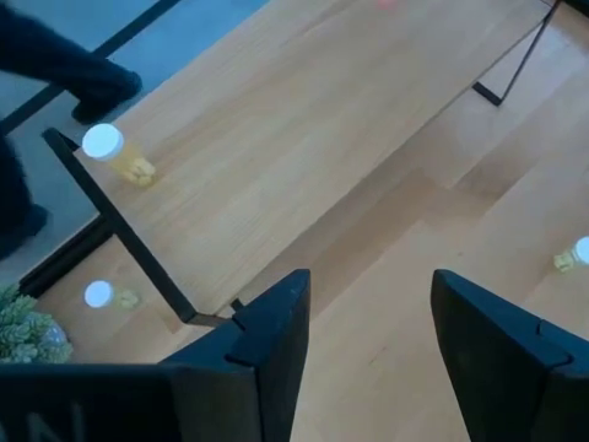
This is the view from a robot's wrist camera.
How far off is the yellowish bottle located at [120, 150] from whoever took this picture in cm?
about 29.5 centimetres
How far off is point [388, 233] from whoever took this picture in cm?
about 45.3 centimetres
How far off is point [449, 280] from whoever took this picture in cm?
about 9.5 centimetres
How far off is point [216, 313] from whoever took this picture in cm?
about 30.5 centimetres
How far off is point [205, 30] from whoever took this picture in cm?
about 161.3 centimetres
